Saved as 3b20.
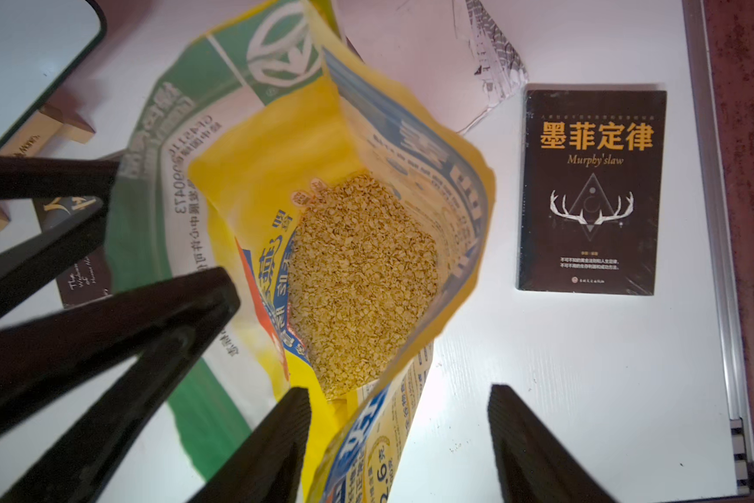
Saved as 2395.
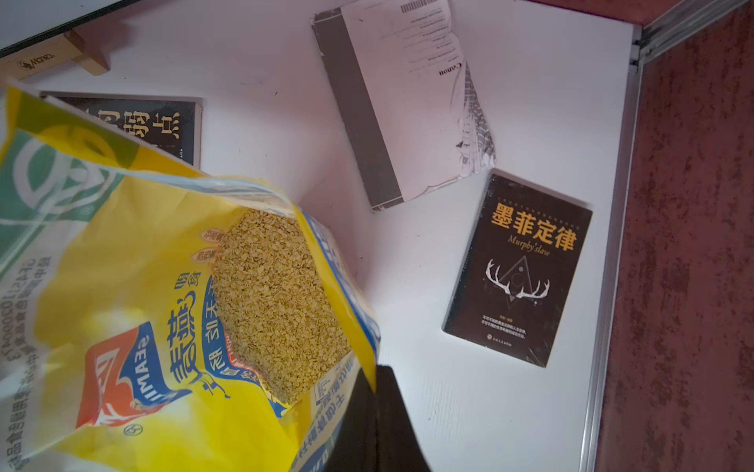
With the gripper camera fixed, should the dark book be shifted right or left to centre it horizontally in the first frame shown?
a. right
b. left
b. left

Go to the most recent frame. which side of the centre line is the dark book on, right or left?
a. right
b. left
a. right

